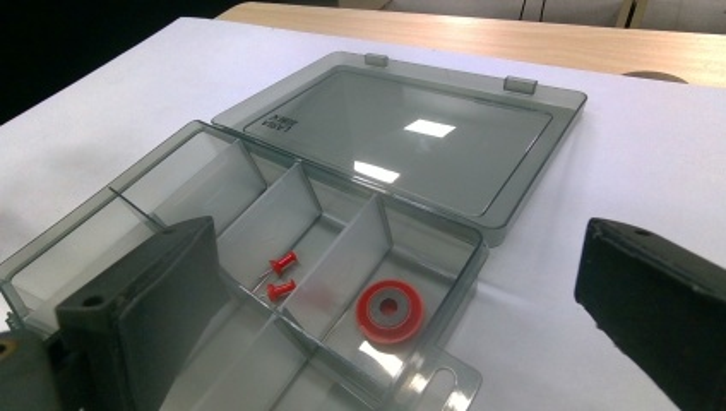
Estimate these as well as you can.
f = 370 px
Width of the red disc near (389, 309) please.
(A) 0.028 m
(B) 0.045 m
(A) 0.028 m
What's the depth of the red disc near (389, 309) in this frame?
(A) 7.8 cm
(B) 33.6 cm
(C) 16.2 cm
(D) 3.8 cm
(C) 16.2 cm
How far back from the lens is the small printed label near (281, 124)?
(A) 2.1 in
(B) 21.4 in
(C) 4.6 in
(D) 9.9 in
(D) 9.9 in
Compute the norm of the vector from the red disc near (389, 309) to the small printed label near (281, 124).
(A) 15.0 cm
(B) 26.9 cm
(A) 15.0 cm
